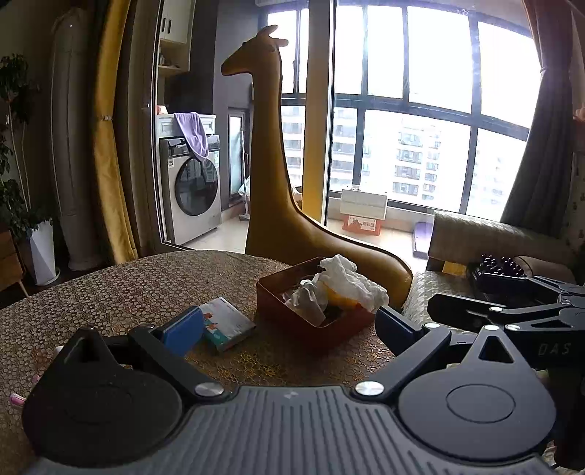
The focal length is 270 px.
Ranking the spot at pixel (358,186) and the spot at pixel (135,351) by distance from the camera, which comes out farther?
the spot at pixel (358,186)
How far is the spot at pixel (333,87) from where the picture was taken?
1.01 m
How far from the camera would you say the spot at pixel (75,122) is?
1.15 m
Is the spot at pixel (117,212) more than 3 m from where the picture was taken? Answer yes or no.
no
Taking depth into account, what's the distance between the spot at pixel (135,351) and the spot at pixel (117,212)?
1.74 m
Tell me how far into the scene the spot at pixel (439,148) sits, measured from the camera.
2.13 m
Measure the straight-line distance from the spot at pixel (60,274) to the spot at pixel (75,122).
1.01 m
I need the actual distance from the spot at pixel (358,186) to the spot at pixel (333,87), not the on-screen one.
1.56 m
